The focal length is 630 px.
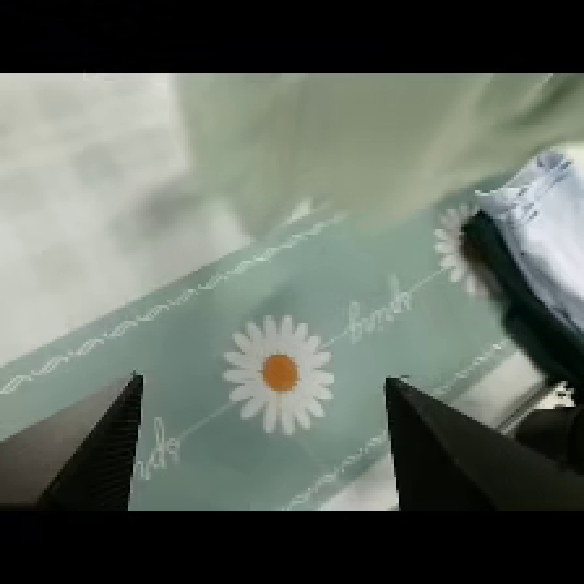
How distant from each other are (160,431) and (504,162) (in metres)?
0.56

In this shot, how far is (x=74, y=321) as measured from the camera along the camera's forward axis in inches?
21.70

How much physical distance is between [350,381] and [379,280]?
0.399 feet

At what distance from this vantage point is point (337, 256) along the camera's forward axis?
0.68 m

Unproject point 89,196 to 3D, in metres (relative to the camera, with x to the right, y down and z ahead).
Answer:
(-0.169, -0.098, 0.583)

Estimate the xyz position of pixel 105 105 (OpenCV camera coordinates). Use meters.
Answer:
(-0.162, -0.192, 0.610)

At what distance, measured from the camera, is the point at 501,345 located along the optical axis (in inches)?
28.97

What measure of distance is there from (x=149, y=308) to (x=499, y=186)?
468 millimetres

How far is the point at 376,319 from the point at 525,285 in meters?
0.20

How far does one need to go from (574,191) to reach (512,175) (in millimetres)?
77

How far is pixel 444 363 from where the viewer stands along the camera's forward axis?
2.287 ft

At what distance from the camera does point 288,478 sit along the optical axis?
0.59m

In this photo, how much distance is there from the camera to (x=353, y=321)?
2.179 ft

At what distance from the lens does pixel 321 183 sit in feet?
2.25

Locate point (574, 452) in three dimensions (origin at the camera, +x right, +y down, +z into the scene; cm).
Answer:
(29.2, 14.5, 60.4)

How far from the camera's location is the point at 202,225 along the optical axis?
24.46 inches

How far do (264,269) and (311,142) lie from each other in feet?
0.53

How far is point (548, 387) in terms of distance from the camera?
74.3 cm
